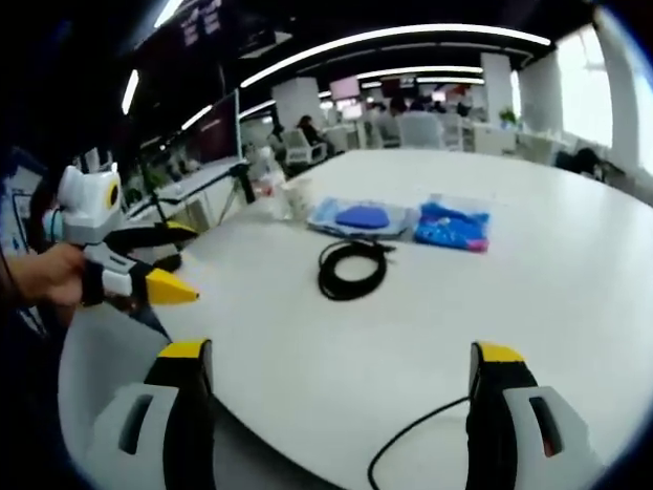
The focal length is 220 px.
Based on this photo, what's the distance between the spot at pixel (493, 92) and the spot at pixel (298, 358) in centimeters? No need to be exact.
about 597 cm

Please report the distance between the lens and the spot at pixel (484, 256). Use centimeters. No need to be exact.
about 28 cm

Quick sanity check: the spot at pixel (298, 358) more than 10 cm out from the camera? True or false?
true

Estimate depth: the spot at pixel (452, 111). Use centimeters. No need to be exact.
about 417 cm

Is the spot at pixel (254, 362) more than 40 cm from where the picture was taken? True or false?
false

